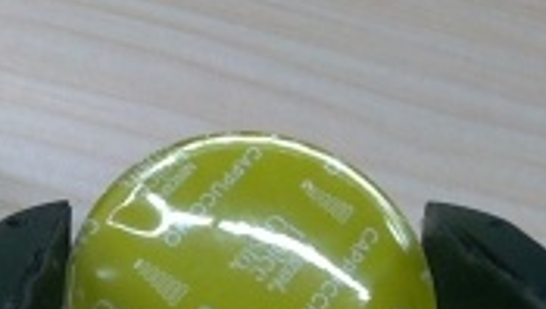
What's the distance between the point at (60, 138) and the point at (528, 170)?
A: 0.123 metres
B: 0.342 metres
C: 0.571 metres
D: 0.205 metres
A
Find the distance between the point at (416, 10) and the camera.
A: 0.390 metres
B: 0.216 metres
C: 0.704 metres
B
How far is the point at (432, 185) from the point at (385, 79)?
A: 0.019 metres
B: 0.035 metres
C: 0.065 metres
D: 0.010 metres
B
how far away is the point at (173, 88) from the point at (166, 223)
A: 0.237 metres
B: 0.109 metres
B
